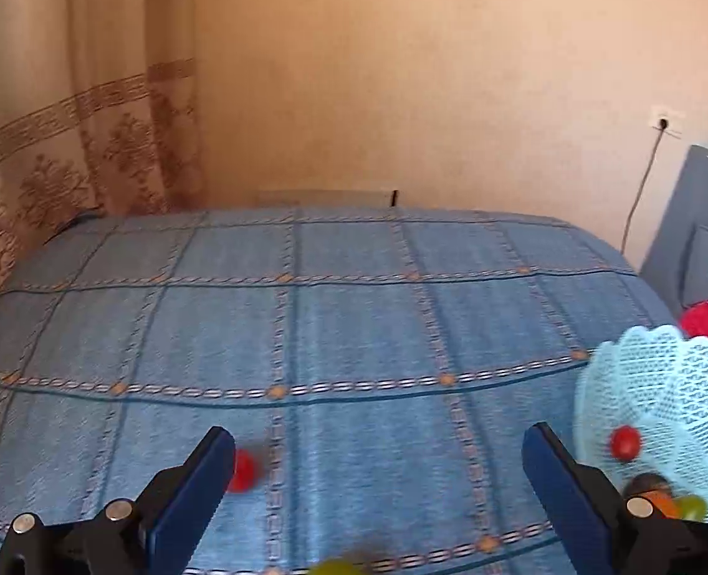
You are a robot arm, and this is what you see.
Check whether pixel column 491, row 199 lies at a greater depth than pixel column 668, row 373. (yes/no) yes
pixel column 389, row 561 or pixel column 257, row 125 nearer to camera Looks like pixel column 389, row 561.
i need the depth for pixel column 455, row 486 21.1 cm from the camera.
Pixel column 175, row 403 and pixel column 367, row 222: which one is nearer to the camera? That would be pixel column 175, row 403.
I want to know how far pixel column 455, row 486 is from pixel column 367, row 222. The distance is about 33.8 cm.
